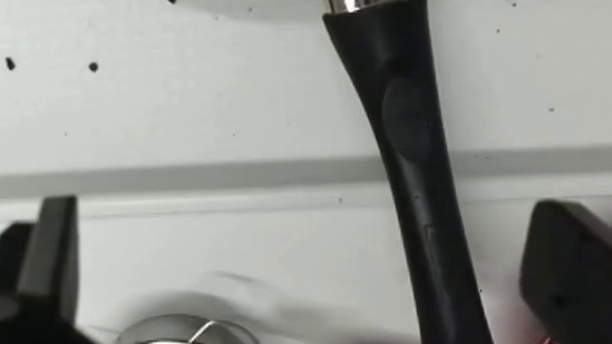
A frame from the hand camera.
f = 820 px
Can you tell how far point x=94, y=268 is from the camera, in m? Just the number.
0.434
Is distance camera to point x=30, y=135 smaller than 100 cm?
Yes.
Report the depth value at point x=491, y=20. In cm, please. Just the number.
40.8
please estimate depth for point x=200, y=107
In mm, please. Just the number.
408
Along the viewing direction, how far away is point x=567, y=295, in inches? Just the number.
6.1
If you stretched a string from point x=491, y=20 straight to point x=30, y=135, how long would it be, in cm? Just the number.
23.2
